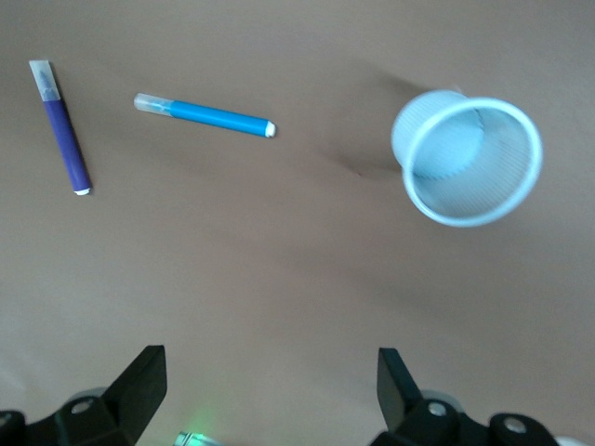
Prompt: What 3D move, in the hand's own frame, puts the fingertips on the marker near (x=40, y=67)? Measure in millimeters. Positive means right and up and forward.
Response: -231, 186, 197

